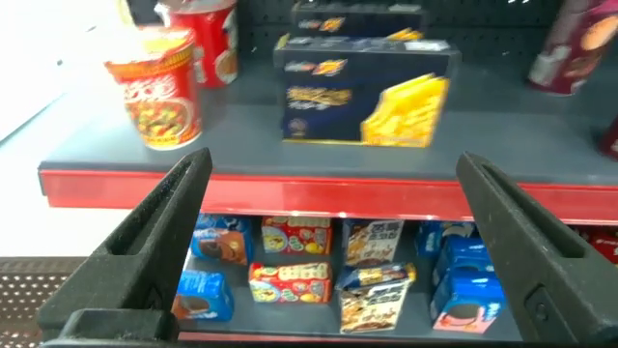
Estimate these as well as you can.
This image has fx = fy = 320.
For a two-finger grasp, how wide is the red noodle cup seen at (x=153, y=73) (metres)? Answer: 0.059
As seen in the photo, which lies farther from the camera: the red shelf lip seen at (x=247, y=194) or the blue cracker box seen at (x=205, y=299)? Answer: blue cracker box
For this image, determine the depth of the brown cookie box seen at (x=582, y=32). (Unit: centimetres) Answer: 35.6
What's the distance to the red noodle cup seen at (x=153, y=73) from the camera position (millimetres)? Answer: 258
